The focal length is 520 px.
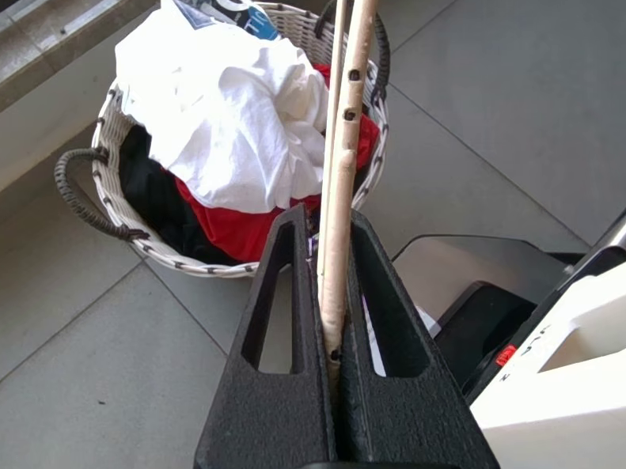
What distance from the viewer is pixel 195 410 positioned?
0.822m

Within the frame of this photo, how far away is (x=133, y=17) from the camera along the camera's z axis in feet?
2.601

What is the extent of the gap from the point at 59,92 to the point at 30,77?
0.070 m

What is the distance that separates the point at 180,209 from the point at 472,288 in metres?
0.372

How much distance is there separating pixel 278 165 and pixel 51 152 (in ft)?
1.836

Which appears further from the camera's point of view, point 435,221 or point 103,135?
point 435,221

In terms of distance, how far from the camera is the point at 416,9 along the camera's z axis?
1.096 metres

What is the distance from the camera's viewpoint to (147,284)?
34.88 inches

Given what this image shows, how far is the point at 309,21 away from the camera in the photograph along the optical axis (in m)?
0.681

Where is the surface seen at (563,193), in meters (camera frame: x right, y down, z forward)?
(0.454, -0.075, 0.980)

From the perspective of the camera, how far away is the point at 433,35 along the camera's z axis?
1.075 metres

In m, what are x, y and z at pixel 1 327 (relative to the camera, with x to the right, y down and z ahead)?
(-0.532, 0.159, 0.843)

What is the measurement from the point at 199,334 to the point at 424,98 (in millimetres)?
616

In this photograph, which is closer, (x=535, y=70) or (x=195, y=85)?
(x=195, y=85)

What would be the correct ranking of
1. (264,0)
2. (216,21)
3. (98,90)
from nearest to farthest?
1. (216,21)
2. (98,90)
3. (264,0)

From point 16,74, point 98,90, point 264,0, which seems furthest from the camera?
point 264,0

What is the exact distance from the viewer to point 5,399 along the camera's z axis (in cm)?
80.5

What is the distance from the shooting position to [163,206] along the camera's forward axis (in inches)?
24.91

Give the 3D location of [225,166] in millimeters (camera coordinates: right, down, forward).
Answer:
(-93, -72, 543)

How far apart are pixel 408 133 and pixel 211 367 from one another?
0.560 metres

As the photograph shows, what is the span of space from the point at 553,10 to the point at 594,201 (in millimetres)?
429

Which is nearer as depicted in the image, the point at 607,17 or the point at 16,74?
the point at 16,74

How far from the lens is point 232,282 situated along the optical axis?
901mm
